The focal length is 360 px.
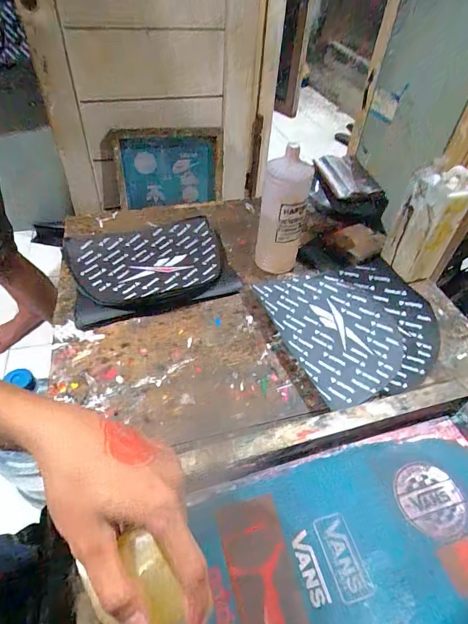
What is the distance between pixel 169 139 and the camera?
147.4 centimetres

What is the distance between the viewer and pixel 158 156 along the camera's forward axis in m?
1.519

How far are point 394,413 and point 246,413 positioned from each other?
0.653ft

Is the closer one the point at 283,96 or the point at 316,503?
the point at 316,503

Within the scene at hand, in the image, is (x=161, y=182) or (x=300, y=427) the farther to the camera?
(x=161, y=182)

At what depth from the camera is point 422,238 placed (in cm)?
64.4

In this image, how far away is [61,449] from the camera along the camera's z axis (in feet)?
0.790

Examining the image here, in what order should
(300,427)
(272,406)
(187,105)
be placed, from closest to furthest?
(300,427) → (272,406) → (187,105)

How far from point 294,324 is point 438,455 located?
0.280m

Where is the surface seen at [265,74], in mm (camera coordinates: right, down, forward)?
(128, -954, 1465)

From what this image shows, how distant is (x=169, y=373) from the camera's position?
0.559 meters

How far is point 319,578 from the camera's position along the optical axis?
0.385 meters

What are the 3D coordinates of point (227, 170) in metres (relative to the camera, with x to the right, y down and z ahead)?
(-0.034, -0.725, 1.866)

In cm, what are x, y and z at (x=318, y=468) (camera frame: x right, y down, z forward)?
(10.8, 20.0, 46.5)

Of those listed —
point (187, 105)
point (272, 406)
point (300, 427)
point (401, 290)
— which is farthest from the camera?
point (187, 105)

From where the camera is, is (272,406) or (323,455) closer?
(323,455)

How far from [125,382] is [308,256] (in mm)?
441

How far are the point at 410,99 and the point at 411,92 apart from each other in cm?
1.1

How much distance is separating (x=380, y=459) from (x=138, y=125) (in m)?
1.361

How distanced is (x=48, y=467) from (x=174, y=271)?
481 millimetres

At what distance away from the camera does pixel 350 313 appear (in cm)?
66.2

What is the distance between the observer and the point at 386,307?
0.667m

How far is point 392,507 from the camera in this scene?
1.439ft
